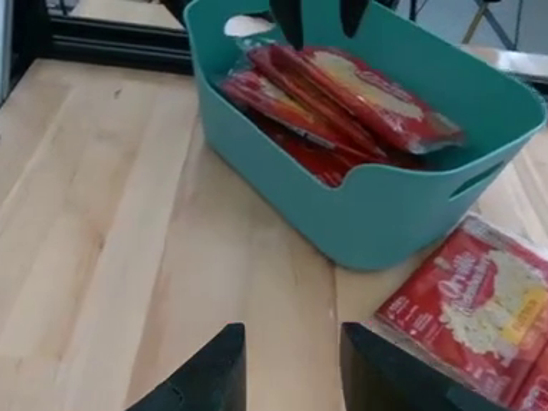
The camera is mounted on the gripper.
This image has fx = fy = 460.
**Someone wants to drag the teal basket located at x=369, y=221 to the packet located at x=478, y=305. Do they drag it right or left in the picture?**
Right

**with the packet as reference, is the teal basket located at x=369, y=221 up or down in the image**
Up

